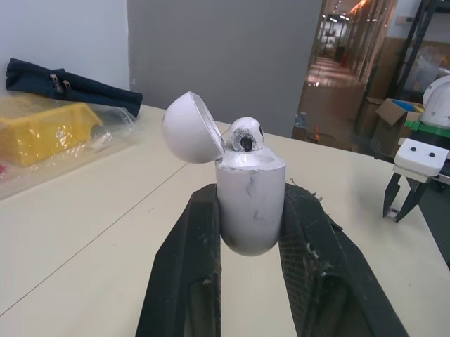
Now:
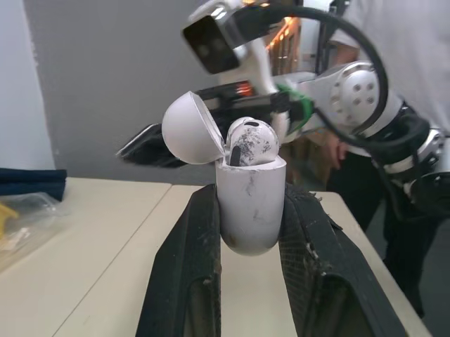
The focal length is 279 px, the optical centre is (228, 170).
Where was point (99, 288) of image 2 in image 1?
[166, 195]
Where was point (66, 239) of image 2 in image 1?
[140, 151]
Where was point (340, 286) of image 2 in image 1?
on the gripper
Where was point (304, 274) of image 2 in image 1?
on the gripper
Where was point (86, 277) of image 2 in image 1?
[155, 184]
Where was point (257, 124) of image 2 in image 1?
moved
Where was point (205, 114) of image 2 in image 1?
on the gripper
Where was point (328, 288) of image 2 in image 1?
on the gripper
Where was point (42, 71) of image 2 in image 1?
out of view
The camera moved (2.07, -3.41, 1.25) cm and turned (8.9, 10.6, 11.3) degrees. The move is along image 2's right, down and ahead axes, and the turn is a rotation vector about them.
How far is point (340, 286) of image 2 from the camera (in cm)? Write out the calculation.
Same point in image 1: it moves with the camera, so can't triangulate
Depth by eye ≈ 5.8 cm
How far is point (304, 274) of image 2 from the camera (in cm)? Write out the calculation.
Same point in image 1: it moves with the camera, so can't triangulate
Depth by eye ≈ 6.5 cm
